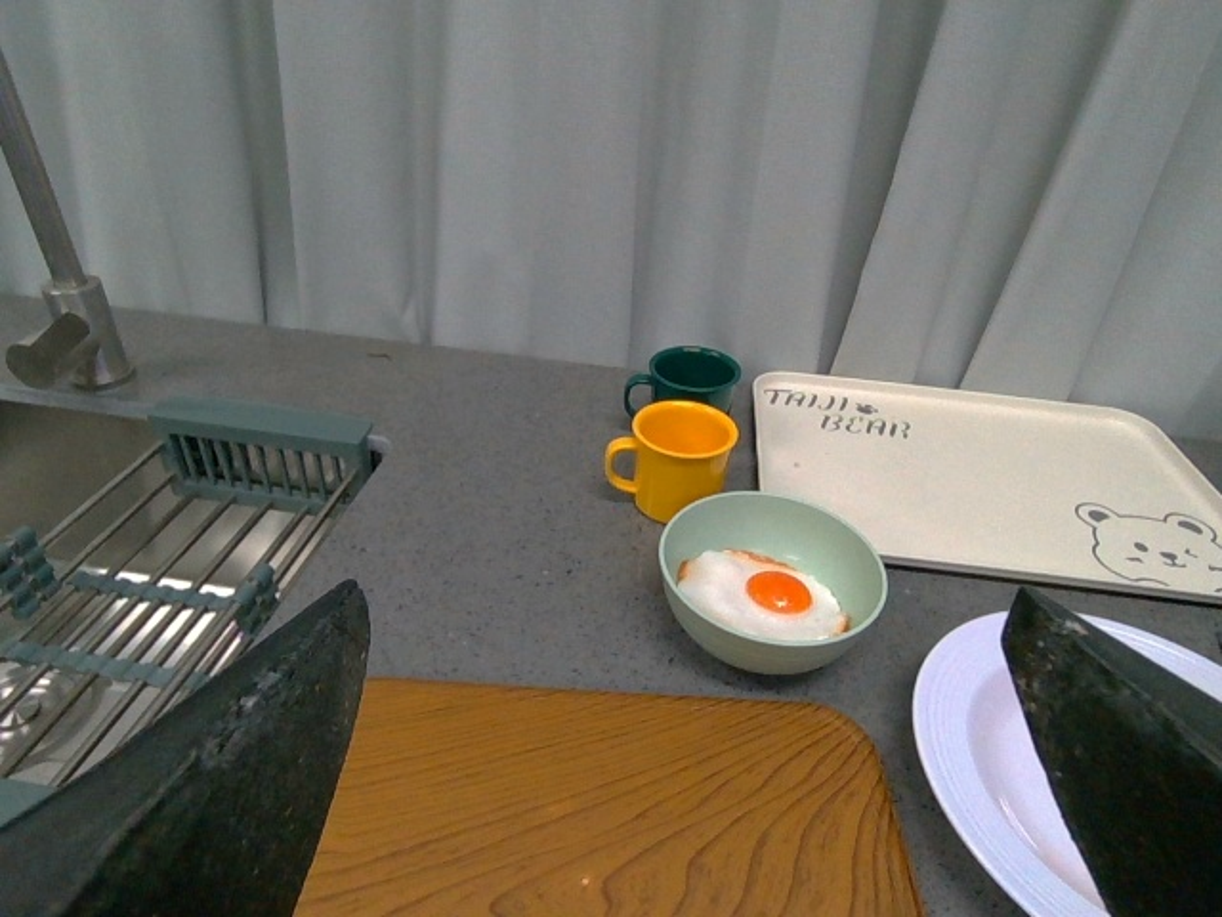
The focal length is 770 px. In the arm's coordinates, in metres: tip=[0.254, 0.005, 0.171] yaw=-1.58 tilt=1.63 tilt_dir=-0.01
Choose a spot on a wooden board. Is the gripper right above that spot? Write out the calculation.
Wooden board: pixel (594, 801)
Spot straight below the gripper: below the image
Gap right in the image ~ -0.011 m
Gap up in the image ~ 0.170 m
Image right, in the arm's axes = (cos(yaw), sin(yaw)) = (cos(-1.58), sin(-1.58)) = (-0.009, -1.000)
Image up, in the arm's axes = (-sin(yaw), cos(yaw)) = (1.000, -0.009)
Move = gap right * image right + gap up * image up = -0.011 * (-0.009, -1.000) + 0.170 * (1.000, -0.009) = (0.170, 0.009) m
Goal = tip + move = (0.254, 0.005) + (0.170, 0.009) = (0.424, 0.014) m
Distance to move = sqrt(0.170**2 + 0.009**2) = 0.170 m
Lined up (within 0.02 m)? 0.170 >= 0.02, so no
